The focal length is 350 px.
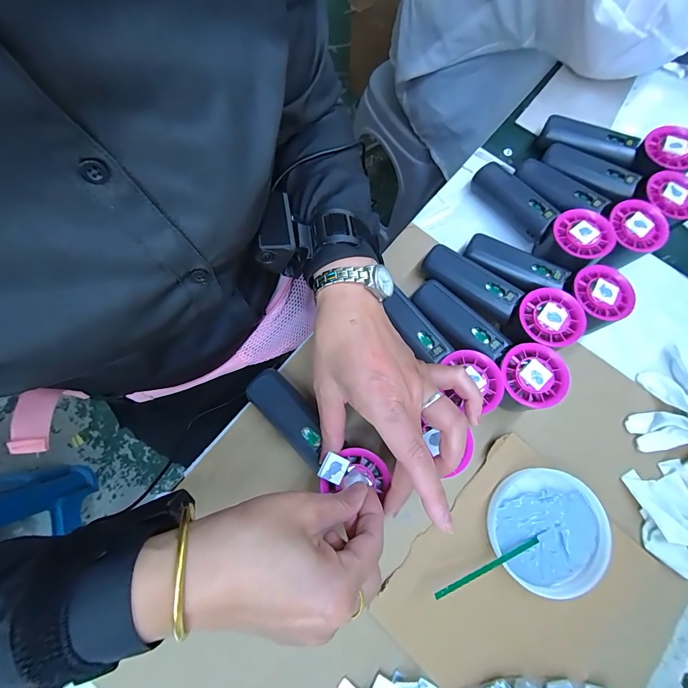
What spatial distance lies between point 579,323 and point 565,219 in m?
0.113

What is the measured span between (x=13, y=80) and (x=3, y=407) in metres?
1.303

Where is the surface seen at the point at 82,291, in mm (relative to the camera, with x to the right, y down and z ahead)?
(-128, -26, 169)

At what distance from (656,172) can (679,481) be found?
309 mm

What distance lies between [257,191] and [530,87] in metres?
0.564

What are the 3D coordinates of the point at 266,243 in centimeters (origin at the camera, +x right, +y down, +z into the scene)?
(-6.1, -7.9, 27.4)

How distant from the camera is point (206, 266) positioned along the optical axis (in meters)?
0.218

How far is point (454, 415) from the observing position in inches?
9.34

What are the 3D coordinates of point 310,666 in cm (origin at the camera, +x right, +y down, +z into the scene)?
(-2.8, 26.9, 28.9)

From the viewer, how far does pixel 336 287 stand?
0.264 metres

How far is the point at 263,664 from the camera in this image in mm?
288

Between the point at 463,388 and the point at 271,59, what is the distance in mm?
243

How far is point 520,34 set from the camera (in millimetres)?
487

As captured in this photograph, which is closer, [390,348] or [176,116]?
[176,116]

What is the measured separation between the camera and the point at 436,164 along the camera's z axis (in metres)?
0.747

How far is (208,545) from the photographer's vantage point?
0.572 ft

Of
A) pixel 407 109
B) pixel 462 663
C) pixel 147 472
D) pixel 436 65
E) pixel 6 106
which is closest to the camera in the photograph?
pixel 6 106

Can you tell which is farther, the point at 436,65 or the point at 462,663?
the point at 436,65

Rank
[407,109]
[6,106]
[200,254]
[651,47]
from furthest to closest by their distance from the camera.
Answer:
[407,109] > [651,47] > [200,254] > [6,106]

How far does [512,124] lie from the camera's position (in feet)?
1.422

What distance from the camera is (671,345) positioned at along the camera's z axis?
1.179ft

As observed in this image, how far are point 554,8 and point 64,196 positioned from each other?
583mm

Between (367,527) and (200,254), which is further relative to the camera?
(367,527)
